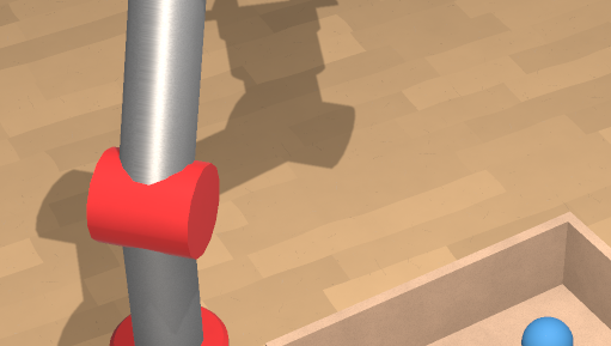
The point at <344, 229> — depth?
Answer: The z-distance from the camera to the point at <344, 229> is 1.61 m.
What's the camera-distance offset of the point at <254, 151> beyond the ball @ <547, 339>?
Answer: The extra depth of the point at <254, 151> over the ball @ <547, 339> is 0.27 m.
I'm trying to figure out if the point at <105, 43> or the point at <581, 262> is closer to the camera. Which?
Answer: Of the point at <581, 262> and the point at <105, 43>, the one nearer the lens is the point at <581, 262>.
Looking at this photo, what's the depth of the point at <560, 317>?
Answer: Seen from the camera, the point at <560, 317> lies at a depth of 1.51 m.
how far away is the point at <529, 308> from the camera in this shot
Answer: The depth of the point at <529, 308> is 1.52 m.
